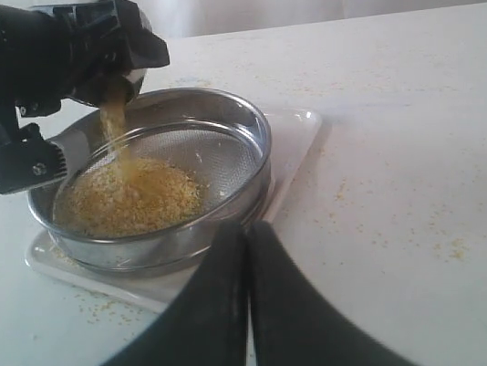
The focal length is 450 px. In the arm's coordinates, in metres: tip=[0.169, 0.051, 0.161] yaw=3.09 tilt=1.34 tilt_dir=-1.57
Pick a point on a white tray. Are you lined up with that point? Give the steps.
White tray: at (295, 127)
Going straight down, the gripper lands: below the picture
Offset right in the picture ≈ 0.030 m
Offset up in the picture ≈ 0.310 m
Picture right, in the arm's axes = (cos(yaw), sin(yaw)) = (cos(3.09), sin(3.09)) = (-0.999, 0.052)
Picture up, in the arm's axes = (-sin(yaw), cos(yaw)) = (-0.052, -0.999)
Move = offset right × picture right + offset up × picture up = 0.030 × (-0.999, 0.052) + 0.310 × (-0.052, -0.999) = (-0.046, -0.308) m
New position = tip + move = (0.169, 0.051) + (-0.046, -0.308) = (0.123, -0.257) m
Length of the move = √((-0.046)² + (-0.308)²) = 0.311 m
Lined up (within 0.02 m)? 0.311 ≥ 0.02, so no
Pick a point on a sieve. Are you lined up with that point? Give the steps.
Sieve: at (212, 134)
Going straight down, the gripper lands: below the picture
Offset right in the picture ≈ -0.056 m
Offset up in the picture ≈ 0.309 m
Picture right, in the arm's axes = (cos(yaw), sin(yaw)) = (cos(3.09), sin(3.09)) = (-0.999, 0.052)
Picture up, in the arm's axes = (-sin(yaw), cos(yaw)) = (-0.052, -0.999)
Move = offset right × picture right + offset up × picture up = -0.056 × (-0.999, 0.052) + 0.309 × (-0.052, -0.999) = (0.040, -0.312) m
New position = tip + move = (0.169, 0.051) + (0.040, -0.312) = (0.209, -0.261) m
Length of the move = √(0.040² + (-0.312)²) = 0.315 m
Lined up (within 0.02 m)? 0.315 ≥ 0.02, so no
